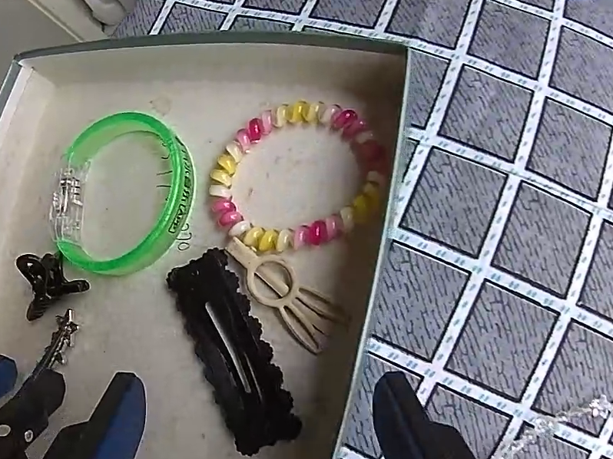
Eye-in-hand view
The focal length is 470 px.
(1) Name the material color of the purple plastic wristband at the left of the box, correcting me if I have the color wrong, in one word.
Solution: Green
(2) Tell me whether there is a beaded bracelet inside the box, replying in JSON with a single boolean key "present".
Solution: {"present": true}
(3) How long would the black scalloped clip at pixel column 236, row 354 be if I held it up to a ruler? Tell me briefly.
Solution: Around 8.0 cm long.
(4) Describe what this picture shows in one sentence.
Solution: A shallow box holding hair clips, a bright wristband and a beaded bracelet sits on a gray-and-white grid-patterned cloth, with dark gripper fingers visible at the bottom edge.
